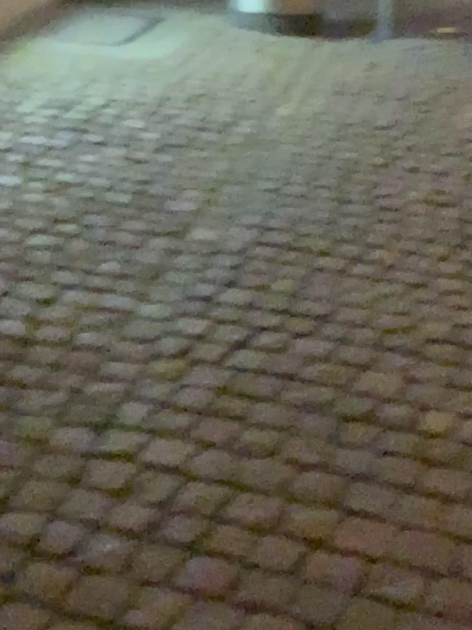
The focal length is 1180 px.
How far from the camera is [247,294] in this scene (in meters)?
3.08

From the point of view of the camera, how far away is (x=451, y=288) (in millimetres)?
3133

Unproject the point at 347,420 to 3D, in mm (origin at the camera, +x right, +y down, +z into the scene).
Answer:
(233, 223, 2468)

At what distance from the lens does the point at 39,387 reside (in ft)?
8.50

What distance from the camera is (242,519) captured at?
7.02ft

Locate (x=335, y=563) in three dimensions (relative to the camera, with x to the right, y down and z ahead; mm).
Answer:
(173, 430, 2017)

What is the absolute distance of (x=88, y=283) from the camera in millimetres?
3119

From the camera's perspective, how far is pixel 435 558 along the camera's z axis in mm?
2031

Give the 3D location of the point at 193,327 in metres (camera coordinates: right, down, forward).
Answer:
(-0.10, 0.03, 2.89)

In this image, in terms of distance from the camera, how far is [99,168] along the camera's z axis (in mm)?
3967

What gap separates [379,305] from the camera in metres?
3.02

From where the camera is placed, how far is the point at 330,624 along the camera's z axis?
6.13ft
